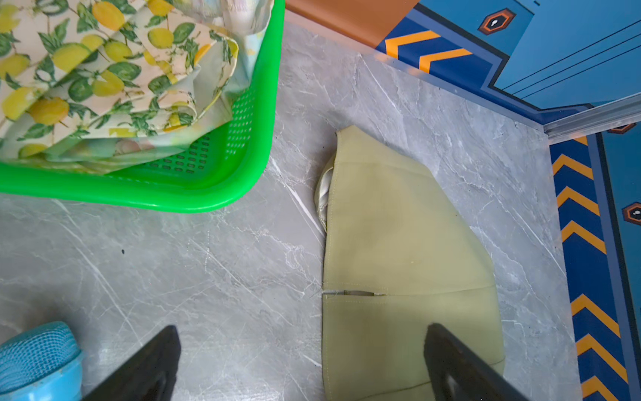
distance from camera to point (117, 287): 23.1 centimeters
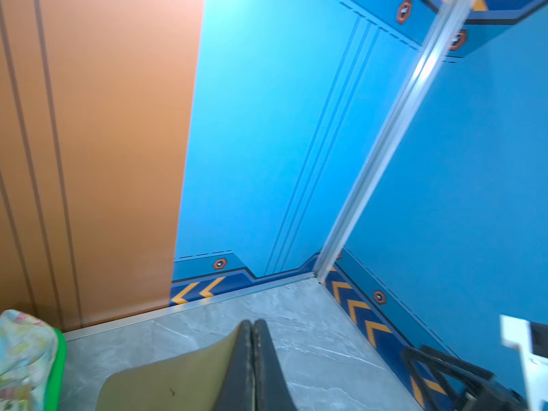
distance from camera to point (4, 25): 24.6 centimeters
